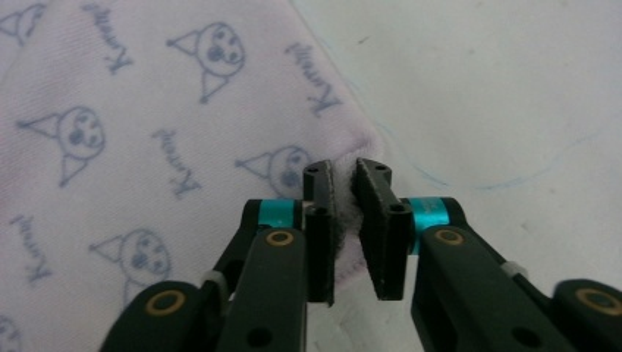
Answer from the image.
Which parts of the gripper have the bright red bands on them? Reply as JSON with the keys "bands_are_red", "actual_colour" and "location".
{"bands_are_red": false, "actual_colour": "teal", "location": "one on each side, behind the black finger tips"}
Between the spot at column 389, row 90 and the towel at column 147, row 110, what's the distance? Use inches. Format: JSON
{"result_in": 3.6}
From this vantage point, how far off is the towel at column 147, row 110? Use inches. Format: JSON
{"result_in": 4.8}
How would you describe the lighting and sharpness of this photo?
Dim, soft lighting; slightly blurry and grainy.
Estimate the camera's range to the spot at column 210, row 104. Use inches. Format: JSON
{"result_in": 4.8}
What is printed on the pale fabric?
It has a repeating blue print of simple cartoon faces with triangles attached, along with a handwritten-style word.
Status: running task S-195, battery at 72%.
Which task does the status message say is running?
The status message says task S-195 is running.
